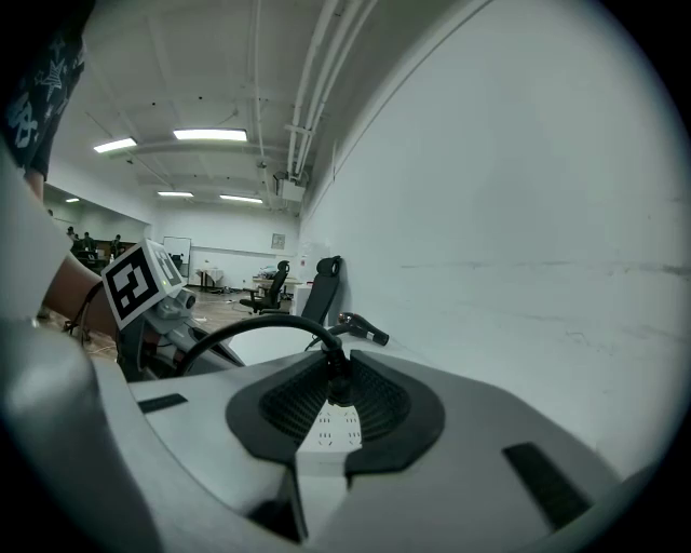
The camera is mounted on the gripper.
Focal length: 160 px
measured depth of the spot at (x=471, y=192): 358 millimetres
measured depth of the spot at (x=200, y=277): 4435 millimetres
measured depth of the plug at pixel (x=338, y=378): 101 millimetres
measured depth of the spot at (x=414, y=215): 583 millimetres
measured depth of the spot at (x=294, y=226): 5097 millimetres
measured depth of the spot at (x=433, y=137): 465 millimetres
